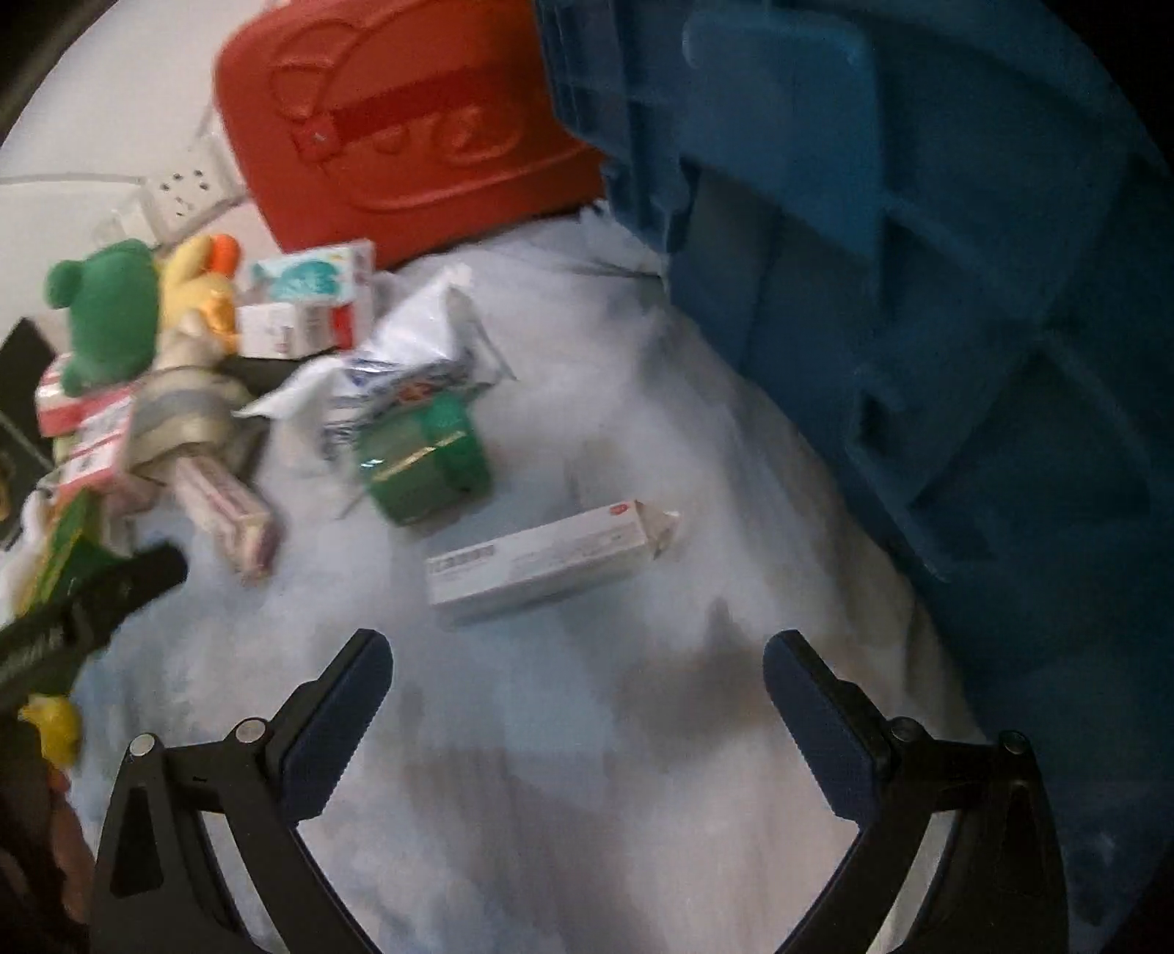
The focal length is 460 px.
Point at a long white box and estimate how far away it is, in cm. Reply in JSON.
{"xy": [544, 558], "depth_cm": 14.1}
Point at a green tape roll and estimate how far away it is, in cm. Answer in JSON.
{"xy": [426, 456], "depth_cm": 14.0}
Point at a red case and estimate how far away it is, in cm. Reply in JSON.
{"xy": [412, 125], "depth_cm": 17.1}
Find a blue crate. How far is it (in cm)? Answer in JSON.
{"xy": [918, 294], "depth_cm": 4.7}
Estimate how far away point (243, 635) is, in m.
0.146
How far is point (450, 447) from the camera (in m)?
0.143
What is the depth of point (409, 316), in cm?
13.9
